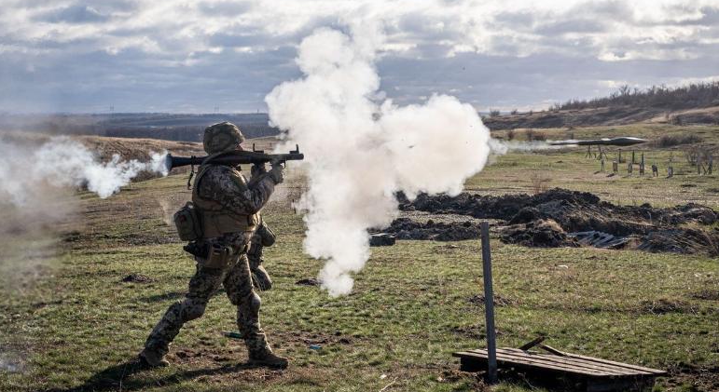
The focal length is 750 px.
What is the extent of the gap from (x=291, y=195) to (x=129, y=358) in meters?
30.3

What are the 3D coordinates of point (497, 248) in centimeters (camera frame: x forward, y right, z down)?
(2496, 463, 175)

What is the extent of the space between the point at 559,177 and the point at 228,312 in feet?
140

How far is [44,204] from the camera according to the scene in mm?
27774

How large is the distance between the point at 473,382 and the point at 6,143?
18.3 m

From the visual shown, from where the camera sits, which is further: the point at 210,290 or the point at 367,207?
the point at 367,207

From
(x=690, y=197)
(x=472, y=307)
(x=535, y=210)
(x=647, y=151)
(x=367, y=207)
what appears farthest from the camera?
(x=647, y=151)

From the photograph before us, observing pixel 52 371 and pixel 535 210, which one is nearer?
pixel 52 371

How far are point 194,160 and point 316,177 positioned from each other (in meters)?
7.19

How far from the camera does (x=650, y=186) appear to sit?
46.0 metres

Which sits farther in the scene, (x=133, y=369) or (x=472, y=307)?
(x=472, y=307)

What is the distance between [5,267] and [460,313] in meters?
10.8

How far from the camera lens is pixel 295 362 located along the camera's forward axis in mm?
11117

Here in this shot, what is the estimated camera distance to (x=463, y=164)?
19.2m

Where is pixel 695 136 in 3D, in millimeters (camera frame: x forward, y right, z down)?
(76244, 34441, -6122)

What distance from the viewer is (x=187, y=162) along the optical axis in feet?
39.4

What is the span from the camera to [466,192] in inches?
1573

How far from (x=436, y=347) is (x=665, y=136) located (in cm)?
7390

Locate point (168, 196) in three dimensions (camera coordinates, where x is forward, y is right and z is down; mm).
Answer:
(41690, -10661, 53)

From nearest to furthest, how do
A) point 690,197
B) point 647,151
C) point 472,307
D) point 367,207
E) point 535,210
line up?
1. point 472,307
2. point 367,207
3. point 535,210
4. point 690,197
5. point 647,151

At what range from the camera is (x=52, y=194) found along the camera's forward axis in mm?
29201

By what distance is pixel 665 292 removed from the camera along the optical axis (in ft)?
54.5

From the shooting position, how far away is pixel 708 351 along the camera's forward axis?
11515 millimetres
